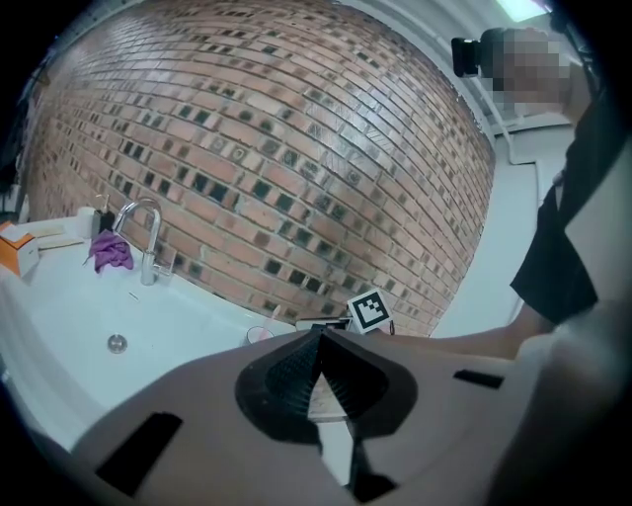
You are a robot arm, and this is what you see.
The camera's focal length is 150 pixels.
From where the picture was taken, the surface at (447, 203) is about 54.5 centimeters away.
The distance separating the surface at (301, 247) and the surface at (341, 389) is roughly 38.8 centimeters.
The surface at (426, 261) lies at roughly 58.0 centimeters from the camera.
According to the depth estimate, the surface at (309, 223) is 43.5 centimeters from the camera.
